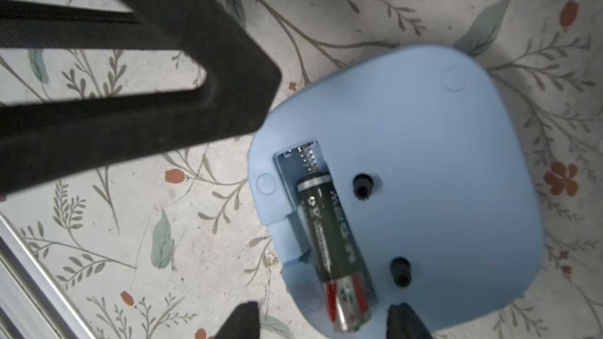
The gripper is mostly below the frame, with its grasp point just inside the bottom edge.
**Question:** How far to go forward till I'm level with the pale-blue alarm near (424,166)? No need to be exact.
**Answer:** 2 cm

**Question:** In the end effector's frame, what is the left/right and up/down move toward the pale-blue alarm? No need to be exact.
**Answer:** right by 3 cm, up by 4 cm

